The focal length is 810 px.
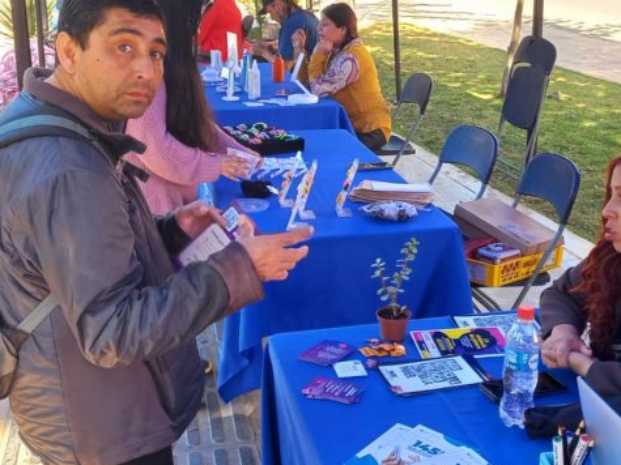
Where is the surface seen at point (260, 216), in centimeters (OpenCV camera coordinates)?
(-20, -7, 333)

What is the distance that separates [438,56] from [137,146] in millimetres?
9744

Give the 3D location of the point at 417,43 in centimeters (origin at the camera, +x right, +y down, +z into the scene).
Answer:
(159, -279, 1192)

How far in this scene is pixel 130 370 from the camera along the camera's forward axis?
171cm

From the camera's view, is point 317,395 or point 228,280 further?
point 317,395

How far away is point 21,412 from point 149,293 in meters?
0.44

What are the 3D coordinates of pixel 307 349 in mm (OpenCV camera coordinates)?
(-6, 317, 2207)

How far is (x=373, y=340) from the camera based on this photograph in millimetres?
2254

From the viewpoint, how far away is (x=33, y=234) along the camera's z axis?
4.92ft

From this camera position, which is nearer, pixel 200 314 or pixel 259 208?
pixel 200 314

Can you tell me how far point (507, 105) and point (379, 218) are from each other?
2.93m

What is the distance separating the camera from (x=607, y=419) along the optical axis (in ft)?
4.69

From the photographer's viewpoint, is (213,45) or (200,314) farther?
(213,45)

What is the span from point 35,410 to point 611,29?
1279 cm

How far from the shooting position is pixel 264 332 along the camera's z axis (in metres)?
3.05

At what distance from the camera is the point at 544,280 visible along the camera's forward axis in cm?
374

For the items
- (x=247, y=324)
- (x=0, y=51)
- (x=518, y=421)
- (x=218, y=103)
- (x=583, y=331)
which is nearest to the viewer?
(x=518, y=421)

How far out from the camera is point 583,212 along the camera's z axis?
18.0 ft

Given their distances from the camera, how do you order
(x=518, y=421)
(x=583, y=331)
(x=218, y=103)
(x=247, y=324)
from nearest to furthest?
(x=518, y=421) → (x=583, y=331) → (x=247, y=324) → (x=218, y=103)

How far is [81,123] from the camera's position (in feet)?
5.21

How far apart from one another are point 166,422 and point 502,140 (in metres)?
6.04

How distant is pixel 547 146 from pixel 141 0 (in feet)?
19.2

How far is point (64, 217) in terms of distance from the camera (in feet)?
4.80
